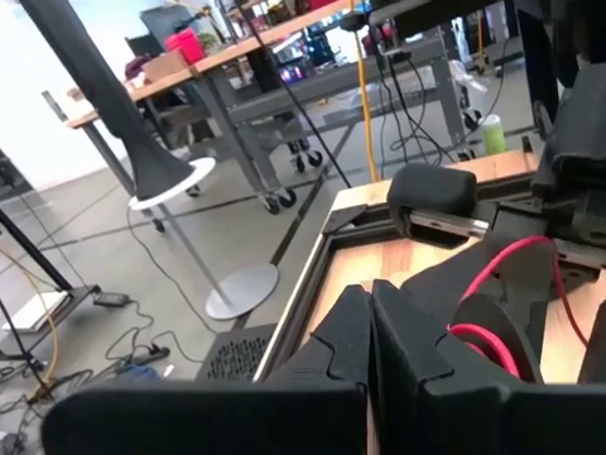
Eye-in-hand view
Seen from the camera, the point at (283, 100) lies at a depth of 224 centimeters.
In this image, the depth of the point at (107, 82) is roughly 154 centimeters.
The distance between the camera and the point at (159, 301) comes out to 230 centimeters.
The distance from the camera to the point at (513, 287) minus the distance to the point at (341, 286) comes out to -34 centimeters.
